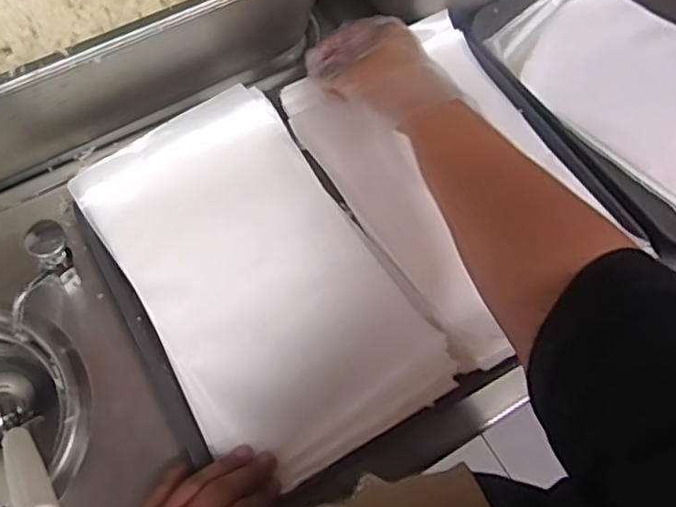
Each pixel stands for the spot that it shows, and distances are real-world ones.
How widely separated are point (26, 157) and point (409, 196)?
32.2 centimetres

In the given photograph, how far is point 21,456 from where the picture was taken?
1.294 ft

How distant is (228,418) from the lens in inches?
17.54

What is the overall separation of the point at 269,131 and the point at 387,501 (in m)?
0.307

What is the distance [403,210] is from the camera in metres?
0.536

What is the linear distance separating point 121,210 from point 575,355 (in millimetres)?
327

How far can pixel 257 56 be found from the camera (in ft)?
1.946

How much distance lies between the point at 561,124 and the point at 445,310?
0.721 ft

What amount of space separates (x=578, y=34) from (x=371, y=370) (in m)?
0.400

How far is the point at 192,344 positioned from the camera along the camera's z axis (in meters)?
0.459

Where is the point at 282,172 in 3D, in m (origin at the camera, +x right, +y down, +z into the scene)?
(-0.050, -0.069, 0.519)

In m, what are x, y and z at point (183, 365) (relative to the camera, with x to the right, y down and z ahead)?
(-0.118, 0.083, 0.452)

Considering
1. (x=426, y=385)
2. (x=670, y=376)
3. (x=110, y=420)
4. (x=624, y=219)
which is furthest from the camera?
(x=624, y=219)

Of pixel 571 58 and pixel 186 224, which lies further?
pixel 571 58

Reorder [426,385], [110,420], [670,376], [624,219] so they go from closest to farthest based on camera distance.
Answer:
[670,376]
[110,420]
[426,385]
[624,219]

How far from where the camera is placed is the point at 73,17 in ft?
1.720

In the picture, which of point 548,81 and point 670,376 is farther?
point 548,81

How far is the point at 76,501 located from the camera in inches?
16.32

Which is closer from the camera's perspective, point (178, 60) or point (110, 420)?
point (110, 420)

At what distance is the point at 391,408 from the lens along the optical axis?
1.558ft

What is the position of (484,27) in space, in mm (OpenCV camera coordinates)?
(140, -230, 658)

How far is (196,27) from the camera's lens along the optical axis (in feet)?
1.685

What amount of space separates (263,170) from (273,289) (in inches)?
3.98
